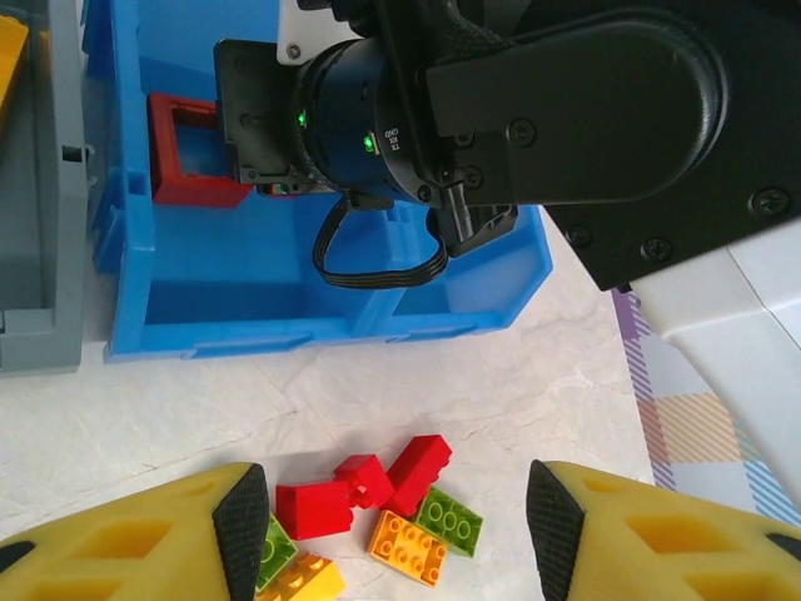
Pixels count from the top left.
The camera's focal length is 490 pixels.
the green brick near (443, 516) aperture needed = 0.03 m
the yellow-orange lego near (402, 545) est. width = 0.03 m
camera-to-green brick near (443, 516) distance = 0.38 m
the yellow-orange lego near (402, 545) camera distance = 0.35 m
